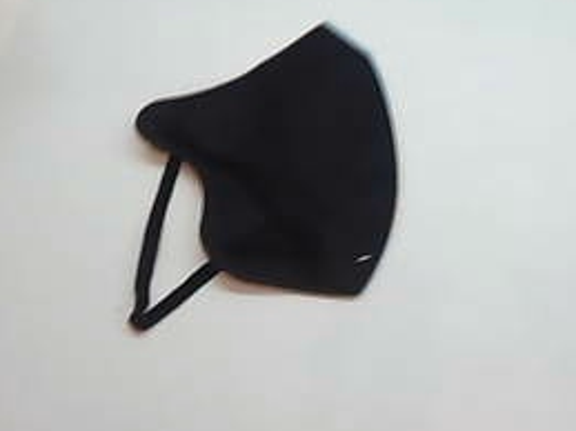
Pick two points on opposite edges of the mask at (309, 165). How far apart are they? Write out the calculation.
Real size ≈ 10.6 cm
Endpoints: (156, 190), (397, 151)
Size in the image = √((397 − 156)² + (190 − 151)²) = 244 px
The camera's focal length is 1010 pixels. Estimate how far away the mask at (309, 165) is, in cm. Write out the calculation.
Depth = focal length × real size ÷ size in the image = 1010 × 10.6 ÷ 244 = 43.9 cm
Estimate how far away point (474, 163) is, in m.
0.410
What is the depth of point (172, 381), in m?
0.397
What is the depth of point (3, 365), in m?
0.420
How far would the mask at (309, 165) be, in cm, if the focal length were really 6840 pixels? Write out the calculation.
Depth = focal length × real size ÷ size in the image = 6840 × 10.6 ÷ 244 = 297.1 cm
